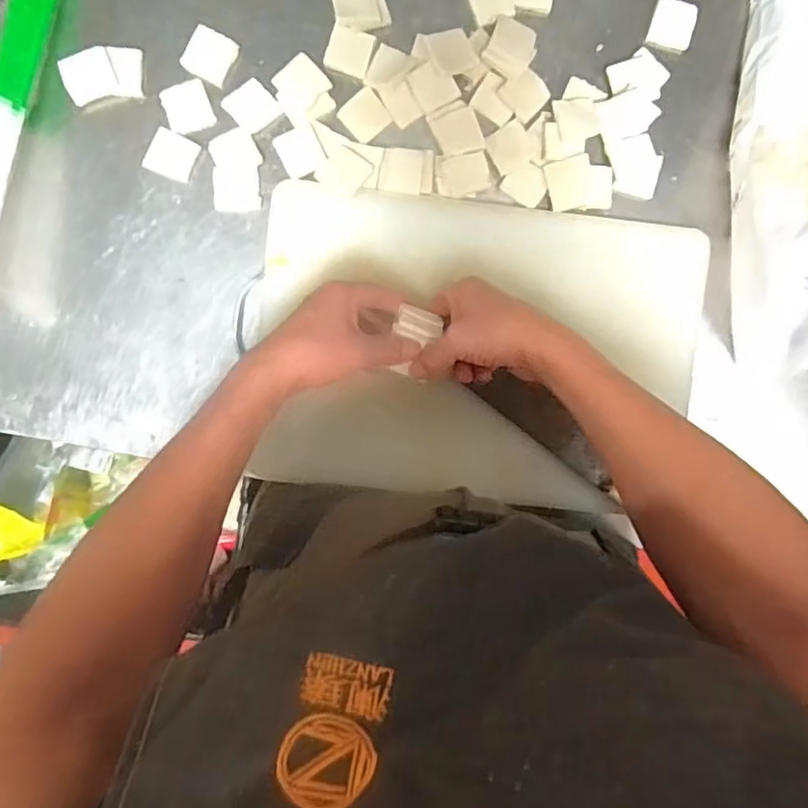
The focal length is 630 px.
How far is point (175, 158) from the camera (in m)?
0.608
